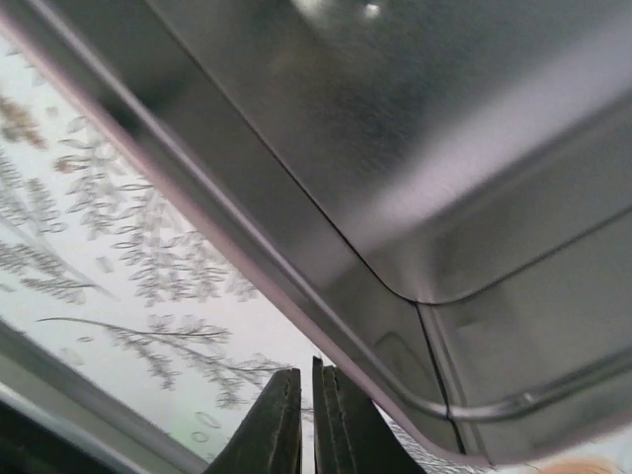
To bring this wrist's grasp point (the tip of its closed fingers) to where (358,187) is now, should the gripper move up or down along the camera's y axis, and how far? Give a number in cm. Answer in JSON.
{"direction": "up", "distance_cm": 5.0}

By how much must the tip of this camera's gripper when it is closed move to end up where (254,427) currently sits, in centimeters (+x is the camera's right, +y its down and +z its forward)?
(-1.0, -0.5, -2.9)

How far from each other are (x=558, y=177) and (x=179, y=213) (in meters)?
0.110

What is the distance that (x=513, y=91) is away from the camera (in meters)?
0.107

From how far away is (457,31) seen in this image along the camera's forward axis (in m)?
0.101

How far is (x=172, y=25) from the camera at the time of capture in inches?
4.10

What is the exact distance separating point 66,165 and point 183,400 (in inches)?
3.72

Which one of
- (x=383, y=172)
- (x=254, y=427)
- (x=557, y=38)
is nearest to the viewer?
(x=254, y=427)

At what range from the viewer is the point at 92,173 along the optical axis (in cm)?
11.5

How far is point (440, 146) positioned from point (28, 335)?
14.9 cm

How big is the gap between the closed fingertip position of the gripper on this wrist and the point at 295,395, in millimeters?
16

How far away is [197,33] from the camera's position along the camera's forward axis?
105 mm

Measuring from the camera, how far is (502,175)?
12.2cm

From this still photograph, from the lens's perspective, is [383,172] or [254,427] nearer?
[254,427]

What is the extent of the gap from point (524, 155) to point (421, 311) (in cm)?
5.9

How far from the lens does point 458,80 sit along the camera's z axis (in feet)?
0.354

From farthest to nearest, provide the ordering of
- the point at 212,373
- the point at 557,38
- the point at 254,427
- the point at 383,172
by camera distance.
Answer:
the point at 212,373 > the point at 383,172 > the point at 557,38 > the point at 254,427

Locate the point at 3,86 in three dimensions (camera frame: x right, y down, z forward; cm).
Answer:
(-7.8, -3.8, 10.4)

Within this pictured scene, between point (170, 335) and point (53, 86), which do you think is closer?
point (53, 86)

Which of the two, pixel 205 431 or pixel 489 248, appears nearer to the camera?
pixel 489 248

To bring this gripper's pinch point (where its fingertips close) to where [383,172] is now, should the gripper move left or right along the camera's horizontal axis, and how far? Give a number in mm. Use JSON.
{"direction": "right", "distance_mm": 20}

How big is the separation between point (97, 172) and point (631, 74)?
138 millimetres

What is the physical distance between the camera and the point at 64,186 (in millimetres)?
116

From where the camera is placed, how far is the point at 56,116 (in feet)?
0.351

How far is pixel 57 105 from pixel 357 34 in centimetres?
7.8

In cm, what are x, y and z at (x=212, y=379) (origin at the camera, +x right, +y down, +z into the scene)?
(-3.8, 5.2, 15.2)

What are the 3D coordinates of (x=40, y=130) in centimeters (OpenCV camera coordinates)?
(-7.2, -2.8, 10.9)
